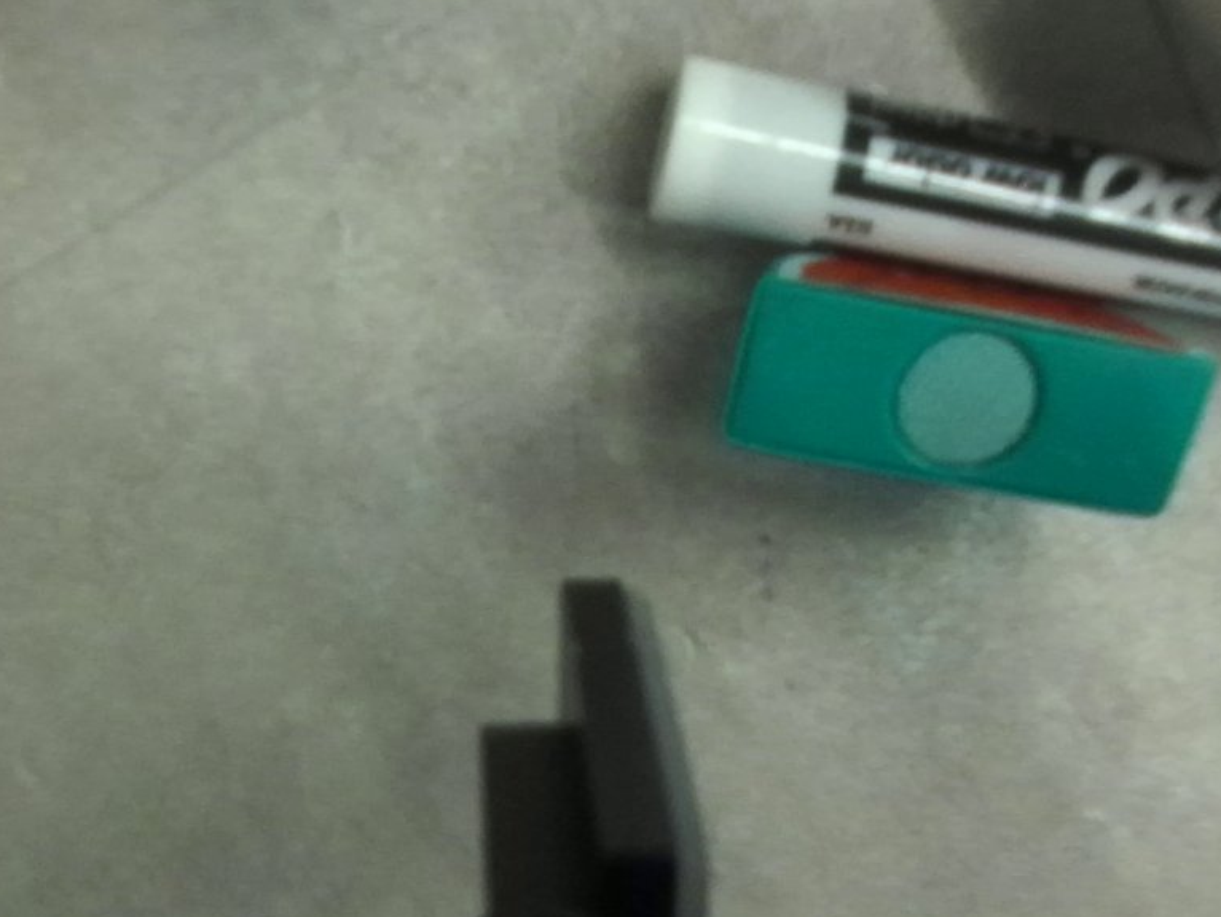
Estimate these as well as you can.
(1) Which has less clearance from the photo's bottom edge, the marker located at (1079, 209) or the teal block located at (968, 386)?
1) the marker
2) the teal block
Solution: 2
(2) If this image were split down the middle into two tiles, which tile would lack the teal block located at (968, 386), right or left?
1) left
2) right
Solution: 1
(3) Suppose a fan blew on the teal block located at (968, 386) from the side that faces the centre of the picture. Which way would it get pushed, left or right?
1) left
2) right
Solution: 2
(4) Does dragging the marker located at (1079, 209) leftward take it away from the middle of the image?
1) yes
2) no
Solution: 2
